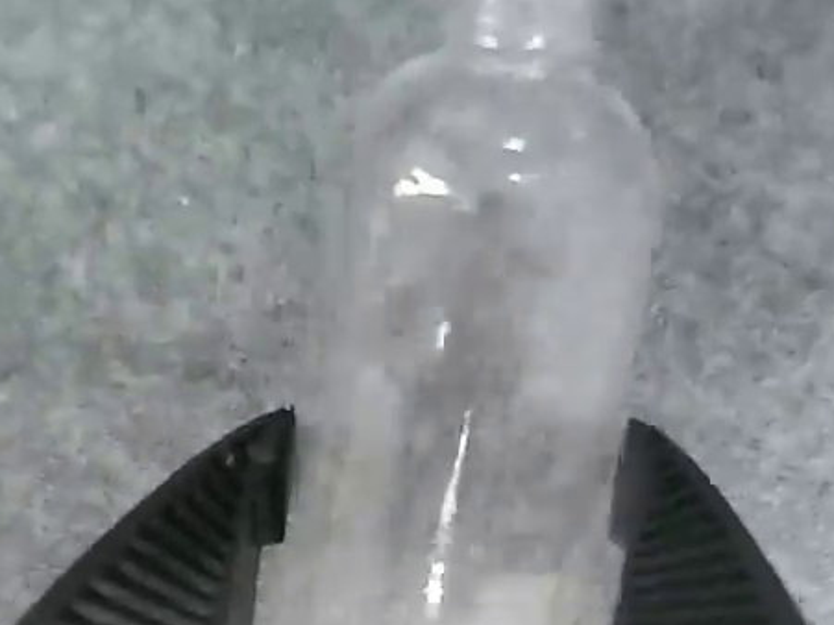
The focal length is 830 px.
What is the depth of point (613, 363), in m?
0.13
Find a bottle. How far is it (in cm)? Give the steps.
Position in the image: (465, 416)
Edges: (325, 320), (632, 359)
Apparent size = sqrt((632 - 325)^2 + (359 - 320)^2) = 309 px
True size ≈ 5.0 cm
Depth = focal length * true size / apparent size = 830 * 5.0 / 309 = 13.4 cm
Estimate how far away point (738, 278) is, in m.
0.14
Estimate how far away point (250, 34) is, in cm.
12.0
